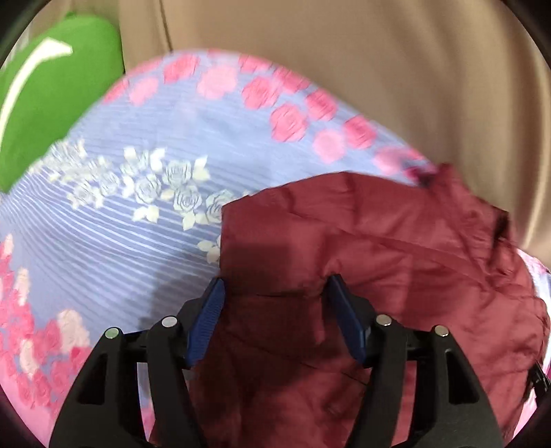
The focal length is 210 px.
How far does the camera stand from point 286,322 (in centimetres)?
11.4

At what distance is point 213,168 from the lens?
0.528 feet

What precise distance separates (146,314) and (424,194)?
244 mm

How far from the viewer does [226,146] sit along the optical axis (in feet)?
0.543

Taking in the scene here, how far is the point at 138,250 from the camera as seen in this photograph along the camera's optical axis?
135mm

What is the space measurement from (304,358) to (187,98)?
0.225m

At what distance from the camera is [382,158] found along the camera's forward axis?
0.201 metres

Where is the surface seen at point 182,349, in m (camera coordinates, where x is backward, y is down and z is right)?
(-0.063, 0.046, -0.034)

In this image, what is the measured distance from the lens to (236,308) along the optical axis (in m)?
0.121

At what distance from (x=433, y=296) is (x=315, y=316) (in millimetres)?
90

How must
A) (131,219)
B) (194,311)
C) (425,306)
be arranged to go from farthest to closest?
(131,219) > (425,306) > (194,311)

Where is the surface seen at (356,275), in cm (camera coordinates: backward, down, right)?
(-12.5, 3.2, 5.2)

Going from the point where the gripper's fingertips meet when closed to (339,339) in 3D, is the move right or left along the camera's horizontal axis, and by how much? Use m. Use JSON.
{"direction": "right", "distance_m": 0.039}

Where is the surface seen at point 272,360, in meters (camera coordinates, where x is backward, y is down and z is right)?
(-0.109, 0.082, -0.001)

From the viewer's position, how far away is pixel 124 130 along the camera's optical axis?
14.6 cm

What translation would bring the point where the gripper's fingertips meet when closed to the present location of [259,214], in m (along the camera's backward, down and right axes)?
(-0.007, -0.042, -0.009)

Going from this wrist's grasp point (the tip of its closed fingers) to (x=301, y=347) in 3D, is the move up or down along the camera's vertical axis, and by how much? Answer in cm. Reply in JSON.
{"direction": "down", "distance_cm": 3.8}

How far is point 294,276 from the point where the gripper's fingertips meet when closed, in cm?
1.6

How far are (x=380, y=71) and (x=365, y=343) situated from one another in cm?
20.8

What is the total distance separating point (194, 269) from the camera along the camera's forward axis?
141 millimetres

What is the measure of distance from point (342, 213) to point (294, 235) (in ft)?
0.130

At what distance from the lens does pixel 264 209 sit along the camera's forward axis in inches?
5.50

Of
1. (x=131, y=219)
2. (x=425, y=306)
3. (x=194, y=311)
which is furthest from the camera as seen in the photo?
(x=131, y=219)

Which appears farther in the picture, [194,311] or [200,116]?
[200,116]

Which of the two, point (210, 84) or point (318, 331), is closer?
point (318, 331)

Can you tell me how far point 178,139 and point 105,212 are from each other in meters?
0.089

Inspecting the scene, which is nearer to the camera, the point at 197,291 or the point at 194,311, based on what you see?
the point at 194,311
